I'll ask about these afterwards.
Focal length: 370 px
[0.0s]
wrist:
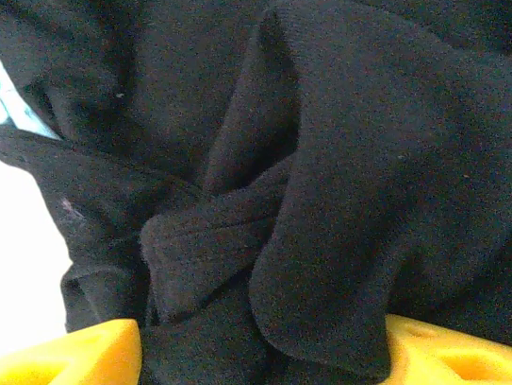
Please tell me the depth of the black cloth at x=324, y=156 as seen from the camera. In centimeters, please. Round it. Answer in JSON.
{"value_cm": 7}
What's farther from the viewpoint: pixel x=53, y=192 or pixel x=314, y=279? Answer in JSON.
{"value": "pixel x=53, y=192"}
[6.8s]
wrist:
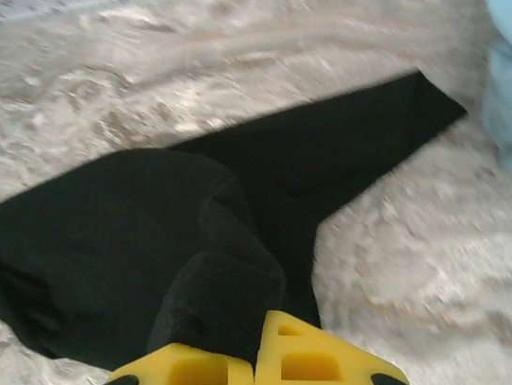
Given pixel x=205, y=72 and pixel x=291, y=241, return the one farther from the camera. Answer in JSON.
{"value": "pixel x=205, y=72"}
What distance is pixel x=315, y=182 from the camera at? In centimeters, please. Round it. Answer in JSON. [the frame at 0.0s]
{"value_cm": 7}
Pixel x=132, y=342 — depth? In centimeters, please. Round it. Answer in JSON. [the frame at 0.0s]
{"value_cm": 9}
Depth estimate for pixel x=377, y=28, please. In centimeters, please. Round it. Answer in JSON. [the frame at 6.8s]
{"value_cm": 40}
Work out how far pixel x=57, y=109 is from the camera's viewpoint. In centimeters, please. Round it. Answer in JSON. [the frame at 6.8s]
{"value_cm": 47}
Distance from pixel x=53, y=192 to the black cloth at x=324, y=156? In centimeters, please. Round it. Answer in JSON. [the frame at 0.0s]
{"value_cm": 10}
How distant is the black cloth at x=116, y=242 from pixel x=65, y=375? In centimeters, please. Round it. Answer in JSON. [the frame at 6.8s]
{"value_cm": 14}
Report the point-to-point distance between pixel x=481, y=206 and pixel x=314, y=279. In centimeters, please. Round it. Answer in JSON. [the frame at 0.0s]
{"value_cm": 4}
